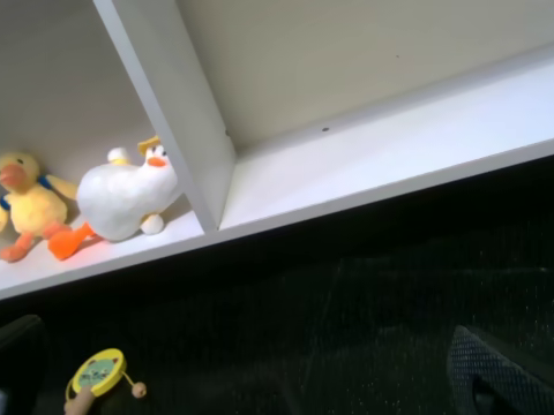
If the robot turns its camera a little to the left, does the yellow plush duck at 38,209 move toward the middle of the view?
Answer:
yes
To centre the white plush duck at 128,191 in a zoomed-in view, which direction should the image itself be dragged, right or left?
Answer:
right
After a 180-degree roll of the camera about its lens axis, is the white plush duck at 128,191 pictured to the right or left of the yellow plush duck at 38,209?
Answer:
left
